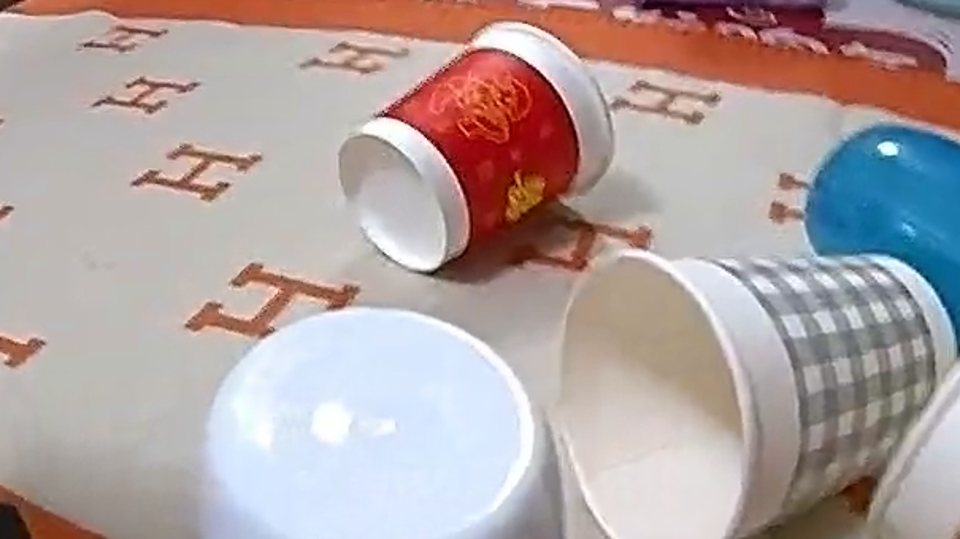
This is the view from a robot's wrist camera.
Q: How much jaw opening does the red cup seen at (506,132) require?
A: 5.7 cm
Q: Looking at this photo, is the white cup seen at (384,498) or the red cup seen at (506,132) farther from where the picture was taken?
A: the red cup
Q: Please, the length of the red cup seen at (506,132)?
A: 9.5 cm
